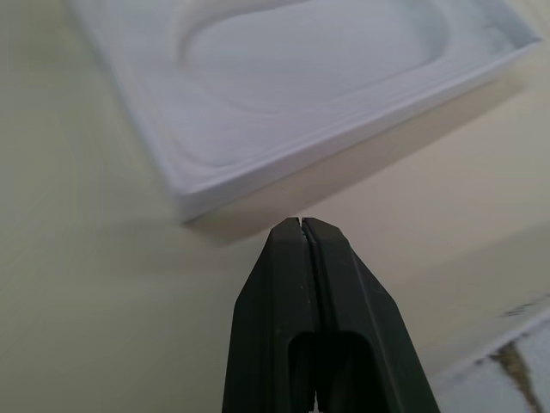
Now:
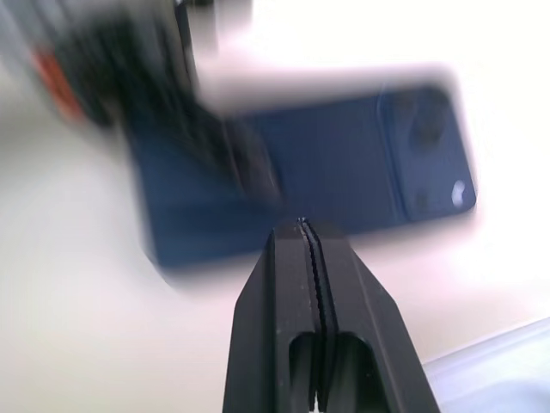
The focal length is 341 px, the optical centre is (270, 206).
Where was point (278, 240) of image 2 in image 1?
on the gripper
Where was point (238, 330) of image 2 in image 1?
on the gripper
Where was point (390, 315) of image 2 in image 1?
on the gripper
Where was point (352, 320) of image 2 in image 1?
on the gripper
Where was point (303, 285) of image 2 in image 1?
on the gripper
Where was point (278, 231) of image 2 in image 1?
on the gripper
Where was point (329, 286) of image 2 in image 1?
on the gripper
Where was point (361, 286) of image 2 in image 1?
on the gripper
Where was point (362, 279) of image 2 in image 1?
on the gripper
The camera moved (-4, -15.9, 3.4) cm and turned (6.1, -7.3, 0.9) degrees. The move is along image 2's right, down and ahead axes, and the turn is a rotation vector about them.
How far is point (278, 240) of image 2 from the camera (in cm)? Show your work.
Same point in image 1: it moves with the camera, so can't triangulate
Estimated depth ≈ 7.8 cm
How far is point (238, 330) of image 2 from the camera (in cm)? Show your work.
Same point in image 1: it moves with the camera, so can't triangulate
Estimated depth ≈ 6.2 cm
